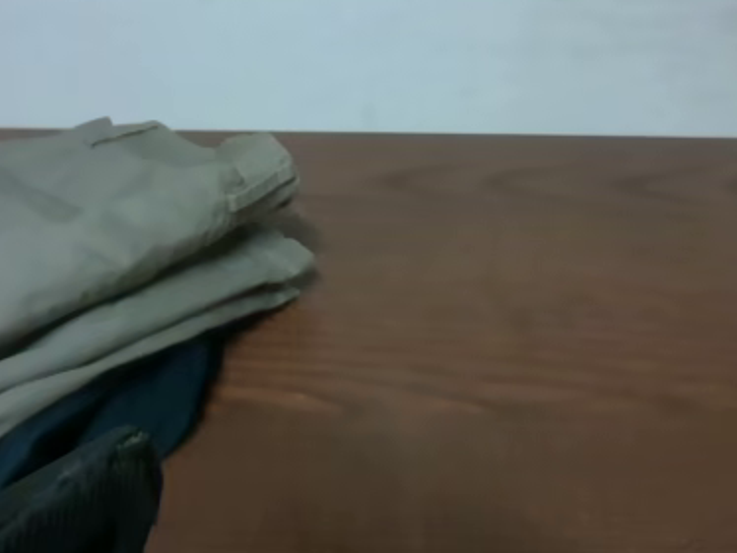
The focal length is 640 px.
Query: Side offset from my fingertips to the khaki garment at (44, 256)? Report lengths in inches. Roughly is fine. Say it as you would aloud.
Result: left seven inches
Query: How far must you still advance to be level with the khaki garment? Report lengths in inches. Roughly is fine. Say it as you would aloud.
Result: seven inches
